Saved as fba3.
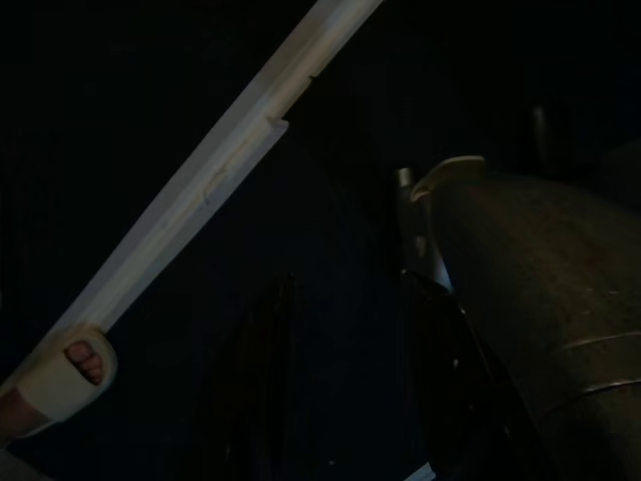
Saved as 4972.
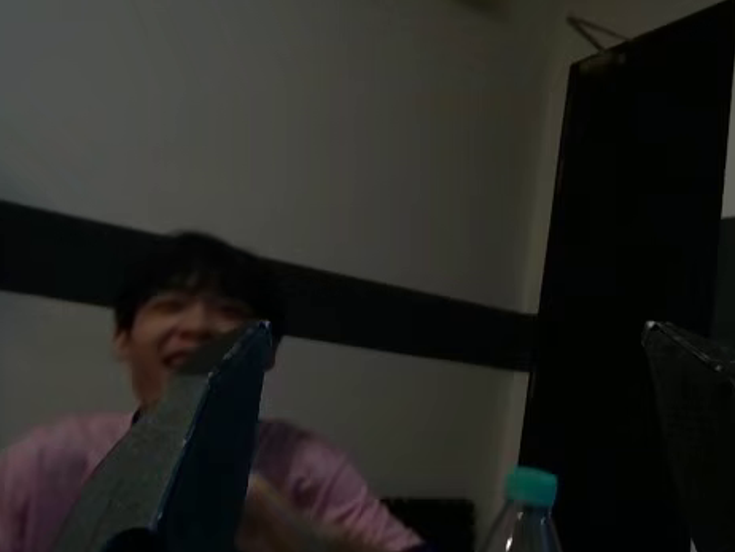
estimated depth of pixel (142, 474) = 7.3 cm
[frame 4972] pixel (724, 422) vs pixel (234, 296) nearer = pixel (724, 422)
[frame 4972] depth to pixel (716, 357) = 8.5 cm
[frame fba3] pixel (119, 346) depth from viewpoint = 67.5 cm
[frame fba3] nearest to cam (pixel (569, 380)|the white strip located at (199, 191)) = pixel (569, 380)
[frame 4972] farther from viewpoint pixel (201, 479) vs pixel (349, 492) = pixel (349, 492)
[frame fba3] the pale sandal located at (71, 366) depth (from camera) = 65.8 cm
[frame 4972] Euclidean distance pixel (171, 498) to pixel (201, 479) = 0.8 cm
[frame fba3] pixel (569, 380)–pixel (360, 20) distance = 56.2 cm
